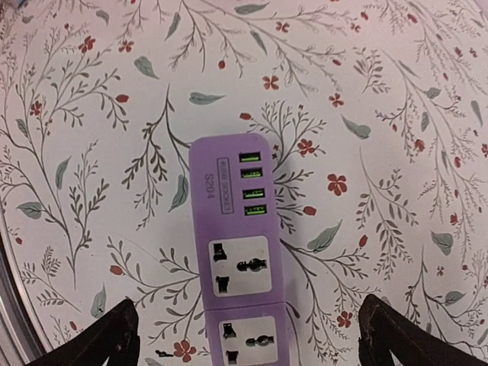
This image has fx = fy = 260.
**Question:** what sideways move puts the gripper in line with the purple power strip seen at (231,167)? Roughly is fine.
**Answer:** The horizontal offset in the image from the tool tip to the purple power strip is 1 cm to the left.

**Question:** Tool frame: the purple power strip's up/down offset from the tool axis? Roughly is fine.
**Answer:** To bring the jaws onto the purple power strip vertically in the wrist view, the gripper should travel 3 cm up.

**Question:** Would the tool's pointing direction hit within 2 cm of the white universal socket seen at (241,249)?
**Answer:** yes

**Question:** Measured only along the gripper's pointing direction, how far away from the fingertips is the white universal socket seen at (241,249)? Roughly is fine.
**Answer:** In the pointing direction, the distance still to close between the jaws and the white universal socket seen at (241,249) is 5 cm.

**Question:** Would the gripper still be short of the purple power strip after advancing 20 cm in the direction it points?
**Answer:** no

